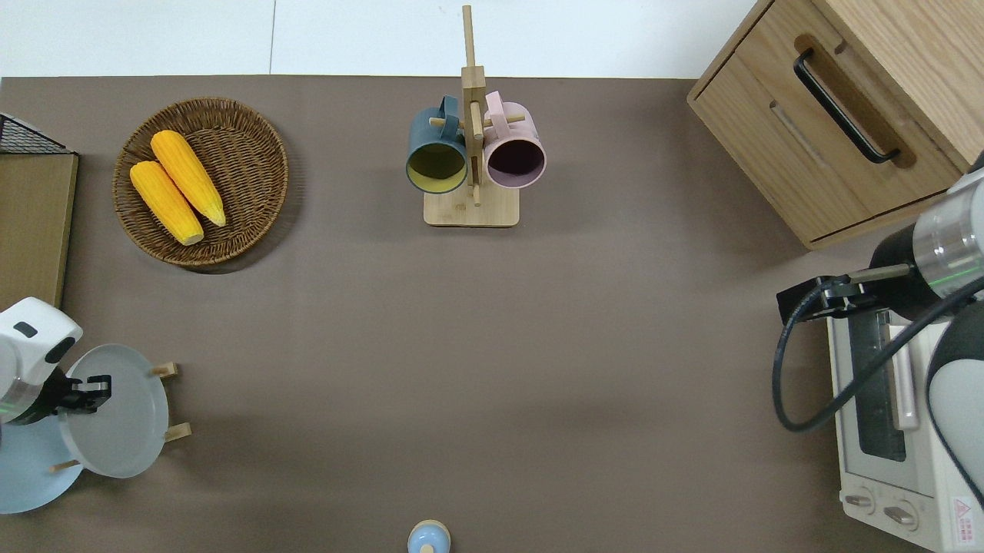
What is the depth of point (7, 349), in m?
0.506
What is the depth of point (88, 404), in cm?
67.5
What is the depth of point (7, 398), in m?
0.506
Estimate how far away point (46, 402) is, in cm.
57.2
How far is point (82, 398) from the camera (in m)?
0.668
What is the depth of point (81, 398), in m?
0.668
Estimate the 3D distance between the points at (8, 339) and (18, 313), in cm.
3.4
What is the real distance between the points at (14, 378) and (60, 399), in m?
0.098
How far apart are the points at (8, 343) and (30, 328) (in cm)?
3.0
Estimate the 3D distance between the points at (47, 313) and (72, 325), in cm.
2.7
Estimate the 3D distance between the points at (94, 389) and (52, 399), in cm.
5.5
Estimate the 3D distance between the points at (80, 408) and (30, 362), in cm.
17.3
